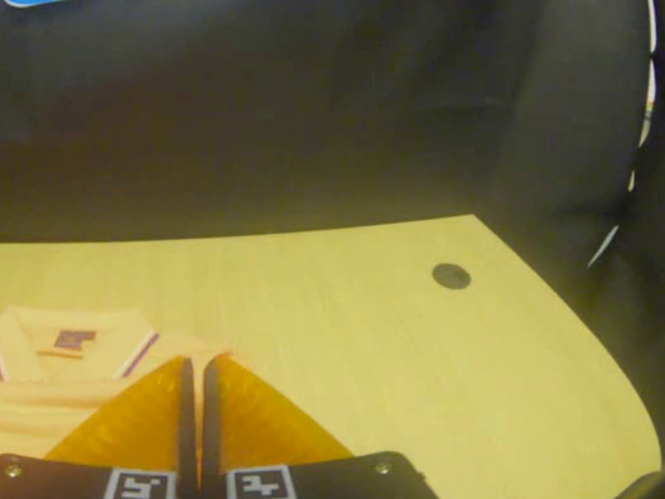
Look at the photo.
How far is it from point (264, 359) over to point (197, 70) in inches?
13.6 inches
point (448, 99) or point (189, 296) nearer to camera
point (189, 296)
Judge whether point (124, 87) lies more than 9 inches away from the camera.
yes
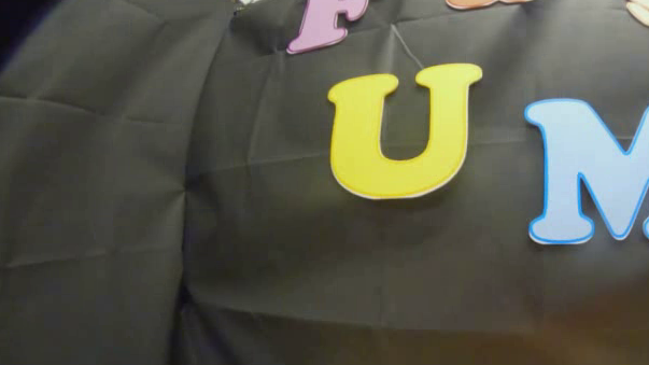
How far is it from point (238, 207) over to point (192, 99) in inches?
11.6 inches
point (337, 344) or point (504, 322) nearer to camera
point (504, 322)
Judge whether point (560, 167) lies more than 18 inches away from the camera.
no
